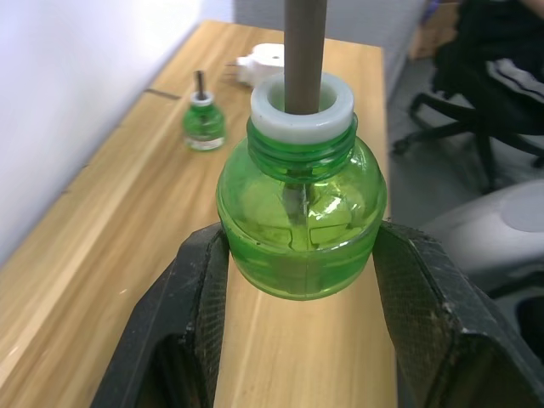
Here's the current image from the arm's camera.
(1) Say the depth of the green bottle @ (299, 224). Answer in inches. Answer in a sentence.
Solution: It's about 3.1 in away.
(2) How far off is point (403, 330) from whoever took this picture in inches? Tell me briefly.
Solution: 2.9 in, roughly.
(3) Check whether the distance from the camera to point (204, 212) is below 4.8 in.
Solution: no
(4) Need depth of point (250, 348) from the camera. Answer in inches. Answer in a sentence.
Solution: It's roughly 8.4 in from the lens.
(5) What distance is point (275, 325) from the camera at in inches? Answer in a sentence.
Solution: Its depth is about 8.8 in.
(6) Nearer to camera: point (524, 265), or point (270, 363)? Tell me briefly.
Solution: Looks like point (270, 363).
